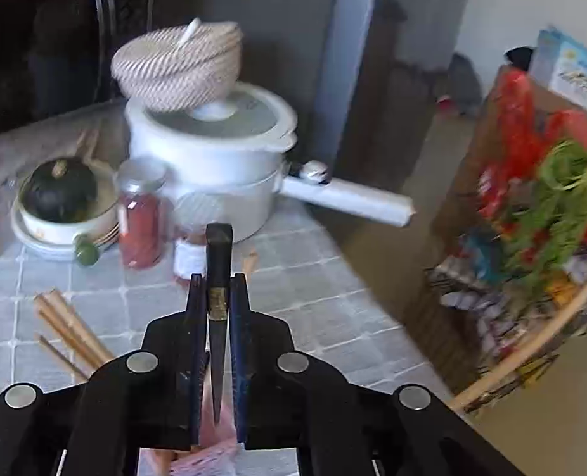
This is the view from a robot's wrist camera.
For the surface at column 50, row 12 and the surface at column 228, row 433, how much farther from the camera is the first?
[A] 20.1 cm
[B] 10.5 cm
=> [B]
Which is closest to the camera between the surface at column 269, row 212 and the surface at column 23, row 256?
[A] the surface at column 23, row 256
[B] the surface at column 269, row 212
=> [A]
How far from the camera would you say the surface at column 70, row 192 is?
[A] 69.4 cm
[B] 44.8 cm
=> [B]
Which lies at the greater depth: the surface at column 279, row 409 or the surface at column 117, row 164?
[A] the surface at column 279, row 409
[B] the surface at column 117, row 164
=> [B]
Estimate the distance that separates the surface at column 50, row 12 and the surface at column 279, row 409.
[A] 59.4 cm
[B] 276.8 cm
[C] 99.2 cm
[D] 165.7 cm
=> [A]
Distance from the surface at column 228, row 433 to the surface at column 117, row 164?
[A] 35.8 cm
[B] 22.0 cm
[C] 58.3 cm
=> [C]
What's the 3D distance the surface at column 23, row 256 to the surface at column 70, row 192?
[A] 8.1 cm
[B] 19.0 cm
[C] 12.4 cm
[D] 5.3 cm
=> [C]
